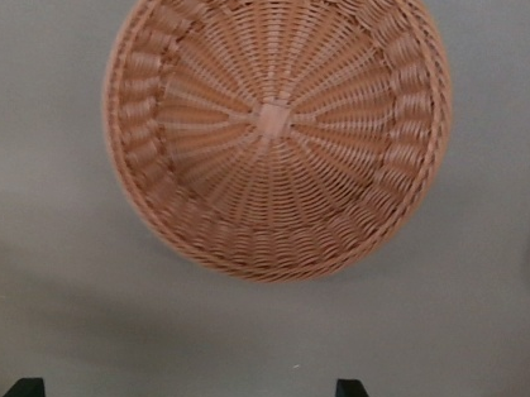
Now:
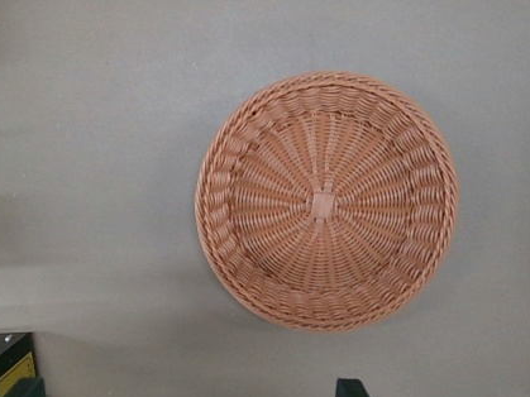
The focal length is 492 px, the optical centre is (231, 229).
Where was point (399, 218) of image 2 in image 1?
[368, 155]
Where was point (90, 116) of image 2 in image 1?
out of view
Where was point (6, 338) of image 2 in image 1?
out of view
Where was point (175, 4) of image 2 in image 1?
out of view
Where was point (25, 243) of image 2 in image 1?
out of view
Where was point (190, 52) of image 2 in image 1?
out of view
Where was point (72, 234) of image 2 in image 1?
out of view
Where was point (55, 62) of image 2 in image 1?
out of view
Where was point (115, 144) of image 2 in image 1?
out of view
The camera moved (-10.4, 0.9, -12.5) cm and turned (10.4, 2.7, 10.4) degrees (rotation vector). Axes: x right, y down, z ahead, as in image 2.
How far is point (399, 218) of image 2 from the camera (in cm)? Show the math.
Match in image 1: (368, 155)
Lens distortion: small
Corrected for the turn = (368, 155) rotated by (-10.4, -2.7, -10.4) degrees = (334, 224)
Disparity in x = 334 - 399 = -65 px
Pixels from centre = 334 - 231 = 103 px
Depth = (focal length * move right - pixels from centre * move ahead) / disparity = (492 * (-10.4) - 103 * (-12.5)) / (-65) = (-5116.8 - (-1287.5)) / (-65) = -3829.3 / (-65) = 58.9 cm
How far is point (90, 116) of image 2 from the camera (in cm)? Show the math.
Match in image 1: out of view, so can't triangulate
Estimated depth ~ 61.0 cm
